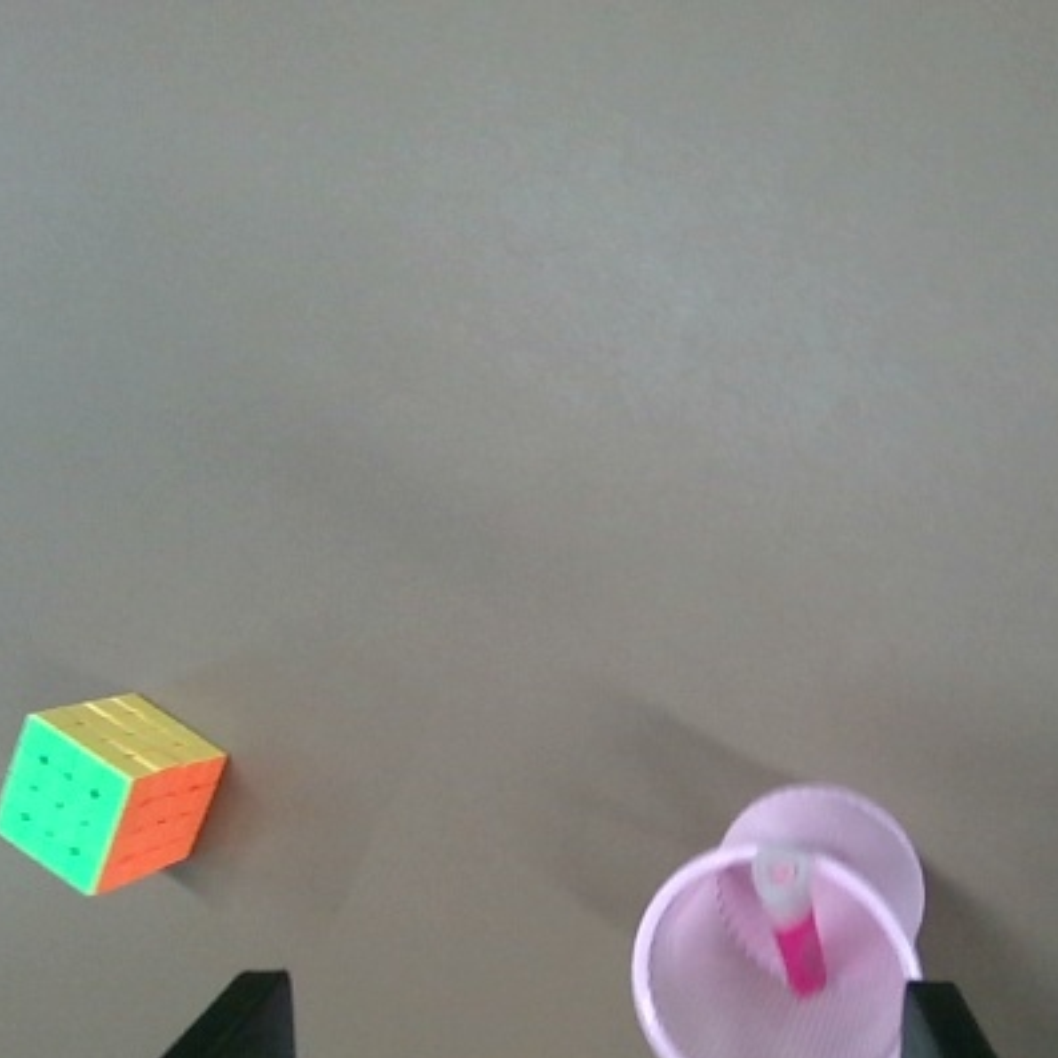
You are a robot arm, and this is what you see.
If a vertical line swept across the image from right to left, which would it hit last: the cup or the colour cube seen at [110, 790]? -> the colour cube
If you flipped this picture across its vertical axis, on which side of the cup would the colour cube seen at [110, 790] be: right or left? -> right
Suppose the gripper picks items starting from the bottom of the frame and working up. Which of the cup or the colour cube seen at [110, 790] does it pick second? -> the colour cube
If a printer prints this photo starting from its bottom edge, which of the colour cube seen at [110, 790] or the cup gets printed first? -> the cup
